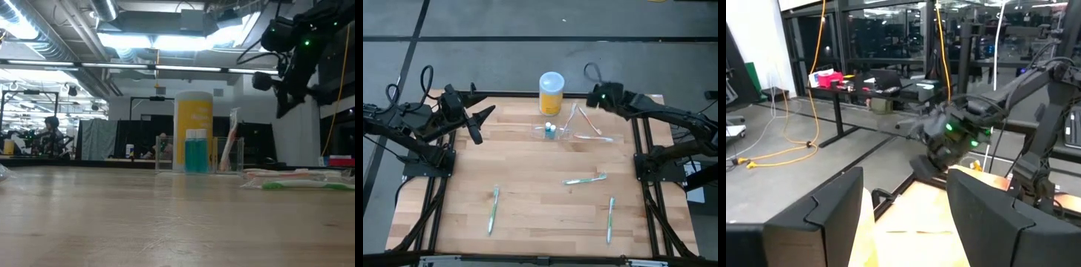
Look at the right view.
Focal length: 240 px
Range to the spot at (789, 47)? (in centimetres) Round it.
510 centimetres
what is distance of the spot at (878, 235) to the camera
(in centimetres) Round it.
66 centimetres
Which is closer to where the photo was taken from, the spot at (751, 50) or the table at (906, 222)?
The table at (906, 222)
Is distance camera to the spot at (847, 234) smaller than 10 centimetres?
Yes
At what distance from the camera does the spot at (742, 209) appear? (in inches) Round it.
78 inches
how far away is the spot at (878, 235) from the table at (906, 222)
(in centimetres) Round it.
9 centimetres
